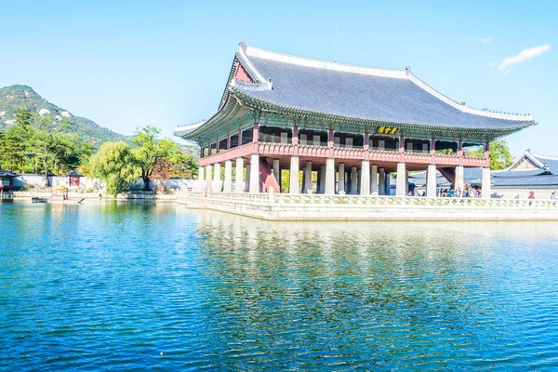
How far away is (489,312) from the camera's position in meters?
10.9

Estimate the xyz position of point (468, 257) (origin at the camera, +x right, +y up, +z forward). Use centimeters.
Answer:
(795, -299, 1862)

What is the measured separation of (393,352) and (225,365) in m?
3.08

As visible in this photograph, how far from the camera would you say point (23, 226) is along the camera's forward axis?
86.6 feet

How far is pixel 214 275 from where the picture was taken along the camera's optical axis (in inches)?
540

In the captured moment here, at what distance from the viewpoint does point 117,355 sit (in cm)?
764

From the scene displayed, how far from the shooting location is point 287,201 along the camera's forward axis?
33188mm

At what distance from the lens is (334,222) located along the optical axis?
32719mm

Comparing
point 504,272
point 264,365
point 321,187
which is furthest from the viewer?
point 321,187

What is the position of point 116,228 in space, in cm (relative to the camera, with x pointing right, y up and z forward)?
(-963, -251, 2630)

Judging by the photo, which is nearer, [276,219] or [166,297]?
[166,297]

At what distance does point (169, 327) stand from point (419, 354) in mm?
4894

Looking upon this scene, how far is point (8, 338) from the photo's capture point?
27.1 ft

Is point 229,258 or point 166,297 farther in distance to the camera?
point 229,258

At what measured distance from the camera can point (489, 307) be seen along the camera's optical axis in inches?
443

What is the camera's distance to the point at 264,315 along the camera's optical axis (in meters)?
9.93

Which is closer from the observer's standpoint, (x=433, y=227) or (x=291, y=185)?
(x=433, y=227)

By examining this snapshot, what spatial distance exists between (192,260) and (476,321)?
974 cm

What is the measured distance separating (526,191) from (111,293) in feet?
191

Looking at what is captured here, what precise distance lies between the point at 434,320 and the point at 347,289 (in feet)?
9.40

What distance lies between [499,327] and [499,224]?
96.2 feet

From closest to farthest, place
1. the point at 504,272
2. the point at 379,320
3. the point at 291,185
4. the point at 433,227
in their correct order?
the point at 379,320 → the point at 504,272 → the point at 433,227 → the point at 291,185

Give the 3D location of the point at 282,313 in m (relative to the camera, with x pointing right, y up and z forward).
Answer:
(0.07, -2.91, 10.10)
